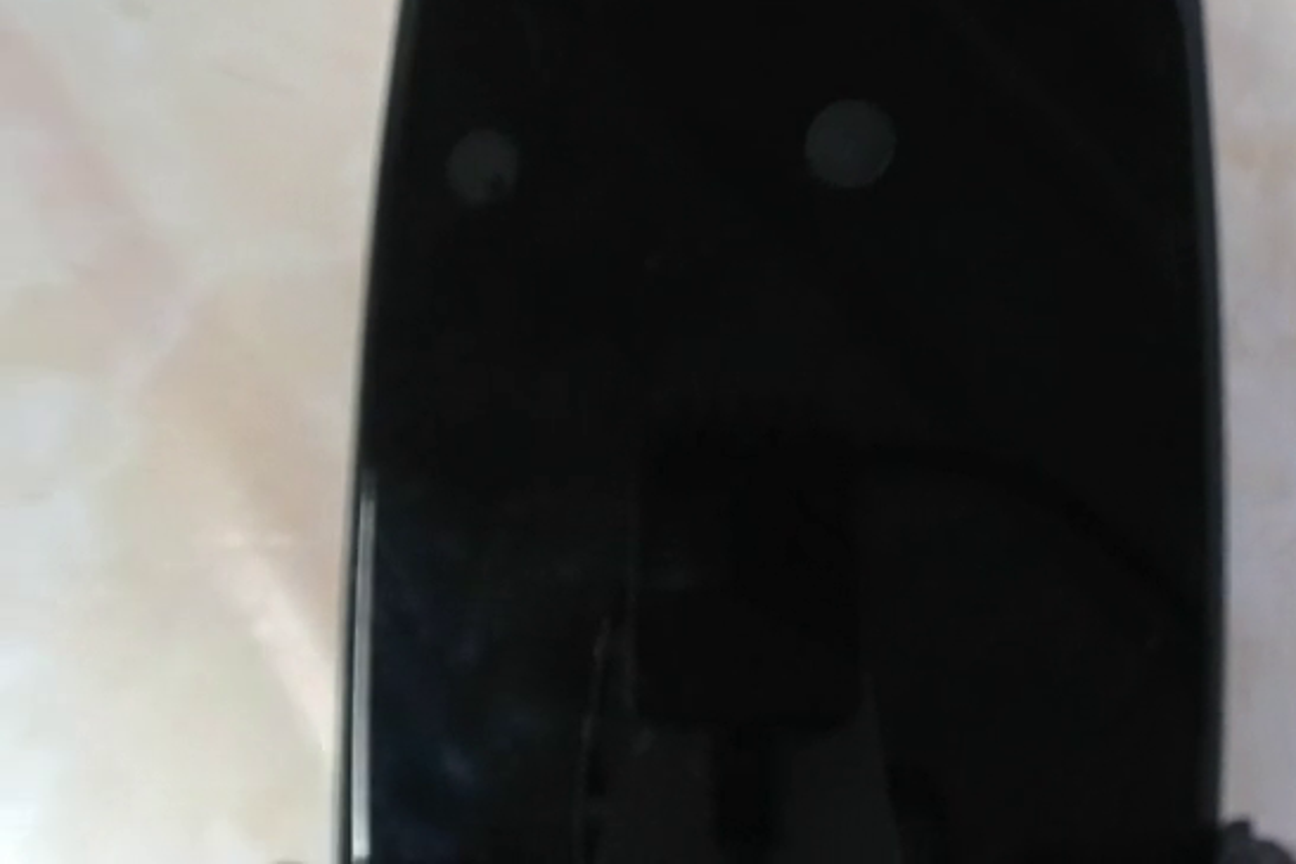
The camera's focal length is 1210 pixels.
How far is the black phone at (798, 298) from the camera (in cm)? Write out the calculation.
Real size ≈ 7.0 cm
Opposite edges: (370, 295), (1216, 302)
Apparent size = √((1216 − 370)² + (302 − 295)²) = 846 px
Distance = focal length × real size / apparent size = 1210 × 7.0 / 846 = 10.0 cm
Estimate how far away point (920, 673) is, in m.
0.090
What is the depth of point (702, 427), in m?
0.094
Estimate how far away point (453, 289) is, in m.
0.097
